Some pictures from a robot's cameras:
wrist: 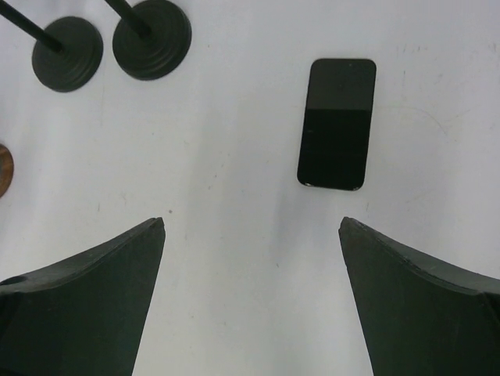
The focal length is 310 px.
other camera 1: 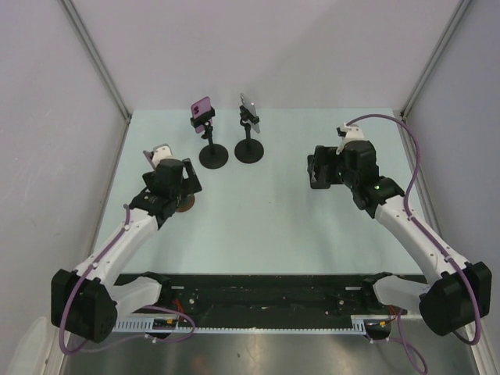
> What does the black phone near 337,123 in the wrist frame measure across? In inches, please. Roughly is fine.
3 in
